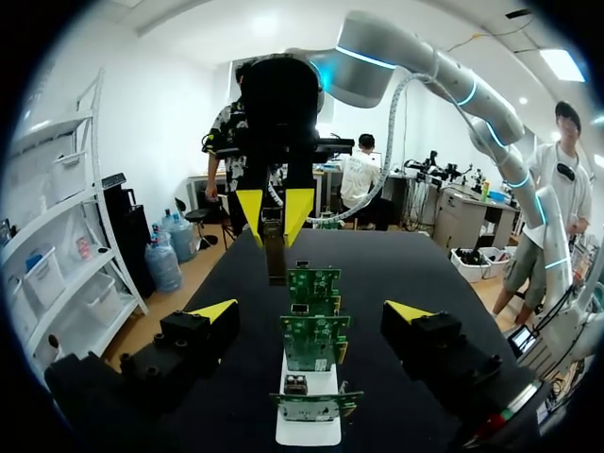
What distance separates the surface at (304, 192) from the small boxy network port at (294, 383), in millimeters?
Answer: About 132 mm apart.
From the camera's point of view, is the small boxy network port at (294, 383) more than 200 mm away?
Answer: No
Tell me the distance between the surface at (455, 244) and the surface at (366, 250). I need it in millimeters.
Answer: Somewhere around 1627 mm.
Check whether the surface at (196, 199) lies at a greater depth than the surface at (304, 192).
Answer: Yes
